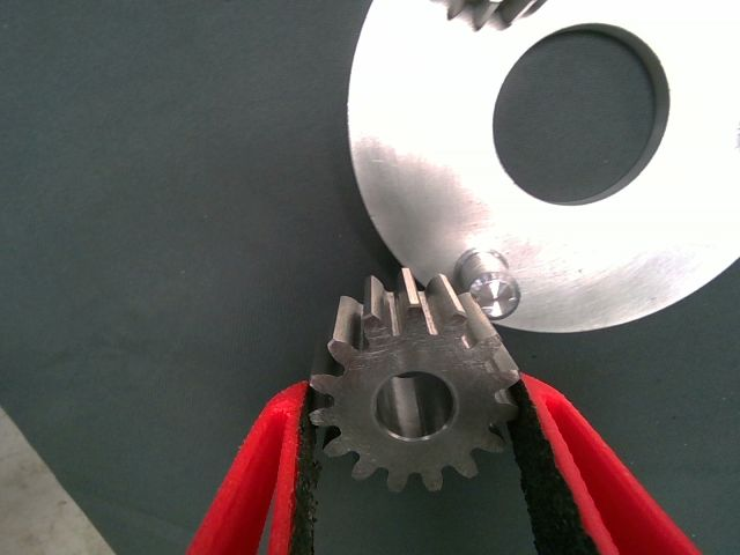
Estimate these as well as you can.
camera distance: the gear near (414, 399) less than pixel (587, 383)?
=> yes
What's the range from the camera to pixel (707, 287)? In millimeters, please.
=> 147 millimeters
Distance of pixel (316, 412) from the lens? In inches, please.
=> 3.4 inches
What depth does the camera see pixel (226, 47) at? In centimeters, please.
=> 13.7 centimeters
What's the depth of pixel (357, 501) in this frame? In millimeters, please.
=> 190 millimeters
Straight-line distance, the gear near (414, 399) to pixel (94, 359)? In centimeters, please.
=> 14.6 centimeters
